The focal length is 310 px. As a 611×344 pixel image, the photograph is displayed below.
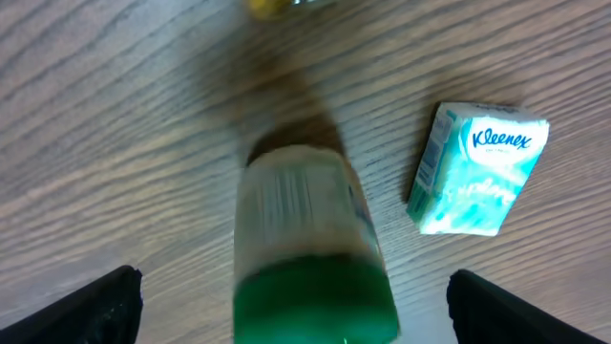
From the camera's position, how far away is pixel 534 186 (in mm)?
205

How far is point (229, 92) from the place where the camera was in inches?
6.12

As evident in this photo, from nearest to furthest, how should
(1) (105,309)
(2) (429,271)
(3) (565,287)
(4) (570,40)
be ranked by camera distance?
(1) (105,309)
(4) (570,40)
(2) (429,271)
(3) (565,287)

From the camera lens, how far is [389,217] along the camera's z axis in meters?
0.209

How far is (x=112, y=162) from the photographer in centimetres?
17.1

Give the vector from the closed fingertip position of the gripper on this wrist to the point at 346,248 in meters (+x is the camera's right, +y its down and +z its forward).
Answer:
(0.017, -0.005, 0.023)

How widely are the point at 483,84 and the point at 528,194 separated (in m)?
0.095

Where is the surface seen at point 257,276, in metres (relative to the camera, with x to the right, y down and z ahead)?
(-0.017, 0.039, 0.114)

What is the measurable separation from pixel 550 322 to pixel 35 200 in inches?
9.38

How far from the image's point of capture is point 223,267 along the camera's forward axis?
22.2 cm

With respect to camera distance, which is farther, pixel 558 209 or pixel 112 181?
pixel 558 209

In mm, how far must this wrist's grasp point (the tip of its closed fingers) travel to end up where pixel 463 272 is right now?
47

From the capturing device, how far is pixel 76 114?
15.5 centimetres

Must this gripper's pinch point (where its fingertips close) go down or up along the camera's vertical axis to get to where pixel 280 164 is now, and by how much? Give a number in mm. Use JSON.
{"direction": "up", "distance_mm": 38}

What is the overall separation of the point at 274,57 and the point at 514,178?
0.139 meters

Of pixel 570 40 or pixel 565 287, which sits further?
pixel 565 287

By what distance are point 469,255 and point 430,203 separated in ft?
0.320

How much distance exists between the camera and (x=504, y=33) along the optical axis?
15.1cm

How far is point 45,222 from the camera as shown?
188 mm

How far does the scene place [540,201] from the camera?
0.697 feet

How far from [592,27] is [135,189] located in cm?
25.8

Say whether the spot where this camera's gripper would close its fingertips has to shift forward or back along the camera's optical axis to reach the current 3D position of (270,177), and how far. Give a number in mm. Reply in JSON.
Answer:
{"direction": "forward", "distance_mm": 53}

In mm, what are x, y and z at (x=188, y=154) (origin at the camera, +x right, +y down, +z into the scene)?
(-63, -9, 172)

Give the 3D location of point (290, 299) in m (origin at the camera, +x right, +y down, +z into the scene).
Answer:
(-0.004, 0.043, 0.103)

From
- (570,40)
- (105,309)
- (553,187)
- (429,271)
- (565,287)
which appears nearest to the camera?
(105,309)

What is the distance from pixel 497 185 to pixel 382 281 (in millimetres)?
95
